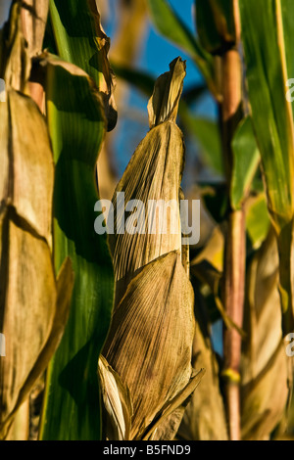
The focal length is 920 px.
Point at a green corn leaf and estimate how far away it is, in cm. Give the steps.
Location: (81, 251)
Edge pixels: (73, 66), (78, 438)
Size in the image = √((78 − 73)² + (438 − 66)²) = 372 px
Physical size ≈ 26.0 cm
Depth = focal length × physical size / size in the image = 920 × 26.0 / 372 = 64.3 cm
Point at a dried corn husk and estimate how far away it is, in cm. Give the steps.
Location: (153, 278)
Edge pixels: (150, 437), (173, 61)
Size in the image = √((173 − 150)² + (437 − 61)²) = 377 px
Physical size ≈ 27.5 cm
Depth = focal length × physical size / size in the image = 920 × 27.5 / 377 = 67.1 cm
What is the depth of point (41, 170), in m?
0.614
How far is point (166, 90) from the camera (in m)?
0.685
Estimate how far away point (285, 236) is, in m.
0.833
